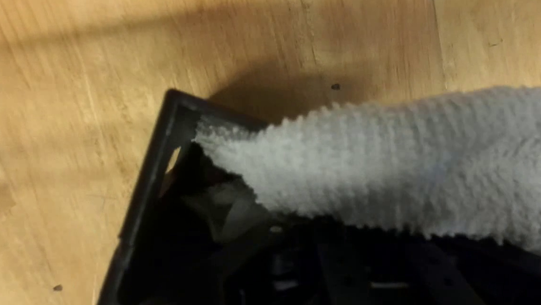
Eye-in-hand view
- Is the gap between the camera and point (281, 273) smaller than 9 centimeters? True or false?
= False
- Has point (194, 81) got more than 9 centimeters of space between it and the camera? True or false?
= True
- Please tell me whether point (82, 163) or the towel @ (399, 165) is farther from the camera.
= point (82, 163)
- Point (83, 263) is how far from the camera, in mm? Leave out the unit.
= 250
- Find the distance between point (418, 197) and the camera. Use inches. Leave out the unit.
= 4.5
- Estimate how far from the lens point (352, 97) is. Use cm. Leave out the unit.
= 24.2
